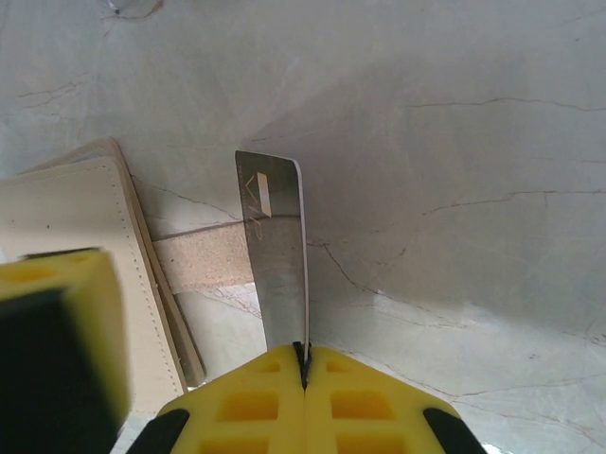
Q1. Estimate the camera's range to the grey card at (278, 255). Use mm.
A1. 115

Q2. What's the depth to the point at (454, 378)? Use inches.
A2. 4.5

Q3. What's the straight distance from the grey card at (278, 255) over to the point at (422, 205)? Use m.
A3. 0.045

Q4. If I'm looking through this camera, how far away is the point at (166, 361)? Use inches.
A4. 5.8

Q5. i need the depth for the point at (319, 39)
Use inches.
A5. 3.9

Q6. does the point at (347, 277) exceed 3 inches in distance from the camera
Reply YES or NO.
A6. YES

